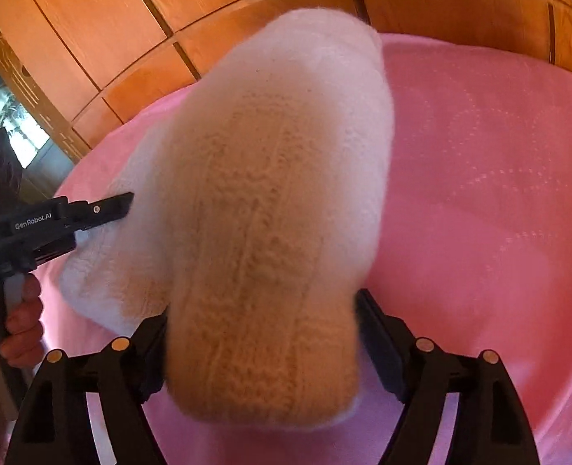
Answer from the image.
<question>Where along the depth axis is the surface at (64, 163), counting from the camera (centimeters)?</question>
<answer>Roughly 180.1 centimeters from the viewpoint.</answer>
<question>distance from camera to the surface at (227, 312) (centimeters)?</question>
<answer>Somewhere near 7.7 centimeters.</answer>
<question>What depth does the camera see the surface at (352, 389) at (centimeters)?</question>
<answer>Around 7.8 centimeters.</answer>
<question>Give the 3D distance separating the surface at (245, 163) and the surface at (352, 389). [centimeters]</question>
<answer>It comes to 9.3 centimeters.</answer>
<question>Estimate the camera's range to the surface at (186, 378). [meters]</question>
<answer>The depth is 0.070 meters.</answer>
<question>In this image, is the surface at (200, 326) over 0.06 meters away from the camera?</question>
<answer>Yes</answer>
